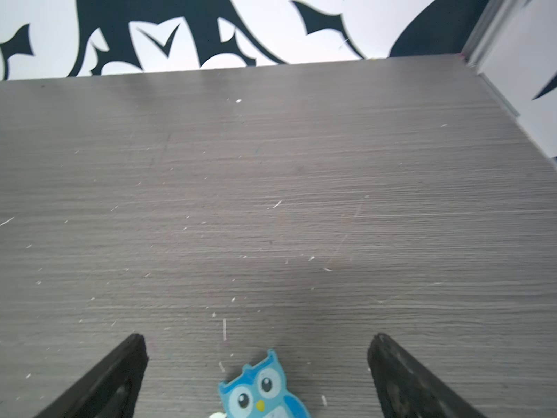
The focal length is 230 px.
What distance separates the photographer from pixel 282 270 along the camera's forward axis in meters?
0.236

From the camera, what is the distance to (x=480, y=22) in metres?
0.448

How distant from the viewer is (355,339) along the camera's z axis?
0.667ft

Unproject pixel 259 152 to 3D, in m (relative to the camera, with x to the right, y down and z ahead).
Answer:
(-0.029, -0.073, 0.326)

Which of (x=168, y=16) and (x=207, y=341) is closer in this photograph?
(x=207, y=341)

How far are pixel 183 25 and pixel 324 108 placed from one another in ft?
1.015

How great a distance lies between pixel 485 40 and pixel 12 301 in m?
0.772

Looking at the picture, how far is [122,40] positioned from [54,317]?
0.484m

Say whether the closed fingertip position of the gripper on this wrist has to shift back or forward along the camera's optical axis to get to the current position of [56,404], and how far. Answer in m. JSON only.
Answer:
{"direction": "back", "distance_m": 0.037}

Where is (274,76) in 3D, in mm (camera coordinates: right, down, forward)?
(-9, -228, 432)

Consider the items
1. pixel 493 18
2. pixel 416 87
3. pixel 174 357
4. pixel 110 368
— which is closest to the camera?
pixel 110 368

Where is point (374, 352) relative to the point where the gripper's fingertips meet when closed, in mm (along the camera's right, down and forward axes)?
(46, 1, 0)

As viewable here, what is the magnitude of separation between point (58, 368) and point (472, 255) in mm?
396

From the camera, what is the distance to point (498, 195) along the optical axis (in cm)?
28.6

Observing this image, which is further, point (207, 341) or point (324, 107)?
point (324, 107)

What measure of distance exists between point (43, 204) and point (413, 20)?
2.128 feet

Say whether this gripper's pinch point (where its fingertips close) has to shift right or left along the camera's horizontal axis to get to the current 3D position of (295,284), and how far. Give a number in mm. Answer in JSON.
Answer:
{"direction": "right", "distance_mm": 24}

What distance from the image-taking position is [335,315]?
21.3 centimetres

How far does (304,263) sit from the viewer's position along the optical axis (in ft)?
0.787

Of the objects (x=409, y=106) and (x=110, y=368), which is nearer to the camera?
(x=110, y=368)

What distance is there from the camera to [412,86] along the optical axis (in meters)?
0.406

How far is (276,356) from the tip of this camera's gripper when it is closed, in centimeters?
12.0

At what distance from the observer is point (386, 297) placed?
0.223 meters

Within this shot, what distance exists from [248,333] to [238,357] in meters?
0.019

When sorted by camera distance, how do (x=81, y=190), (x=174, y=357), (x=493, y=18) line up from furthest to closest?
(x=493, y=18) > (x=81, y=190) > (x=174, y=357)

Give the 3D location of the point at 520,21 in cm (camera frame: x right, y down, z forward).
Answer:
(38.8, -28.4, 41.6)

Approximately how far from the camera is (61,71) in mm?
481
